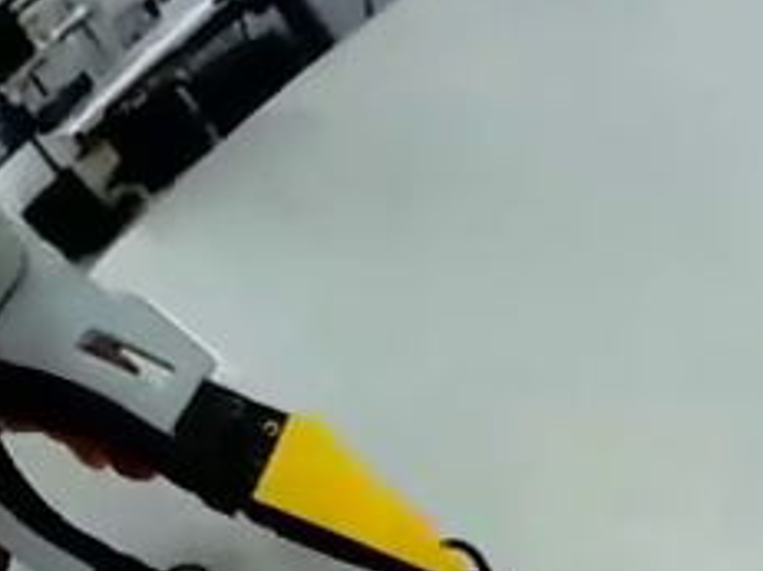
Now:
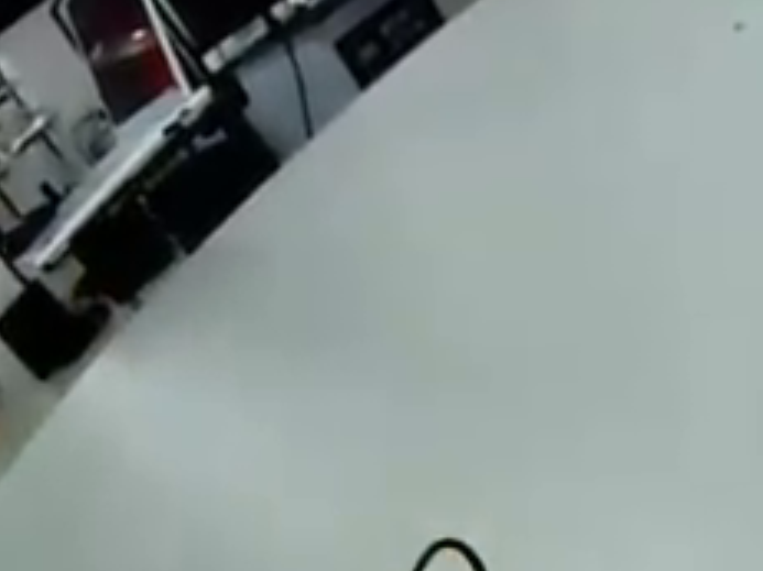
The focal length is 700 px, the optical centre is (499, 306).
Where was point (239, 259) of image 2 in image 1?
[287, 138]
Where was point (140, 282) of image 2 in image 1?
[175, 172]
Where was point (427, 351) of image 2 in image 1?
[503, 237]
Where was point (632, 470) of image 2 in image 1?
[749, 384]
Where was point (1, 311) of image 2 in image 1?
[31, 198]
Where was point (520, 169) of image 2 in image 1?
[606, 57]
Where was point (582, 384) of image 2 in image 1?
[688, 284]
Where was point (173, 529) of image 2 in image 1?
hidden
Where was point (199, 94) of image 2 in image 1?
out of view
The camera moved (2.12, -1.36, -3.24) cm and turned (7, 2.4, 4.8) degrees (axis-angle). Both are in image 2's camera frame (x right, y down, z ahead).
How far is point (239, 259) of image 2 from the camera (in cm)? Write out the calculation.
In image 1: (287, 138)
Lens distortion: too large to triangulate
Depth by eye ≈ 55.0 cm
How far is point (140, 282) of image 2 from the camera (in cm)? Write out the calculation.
In image 1: (175, 172)
Lens distortion: too large to triangulate
Depth by eye ≈ 339.4 cm
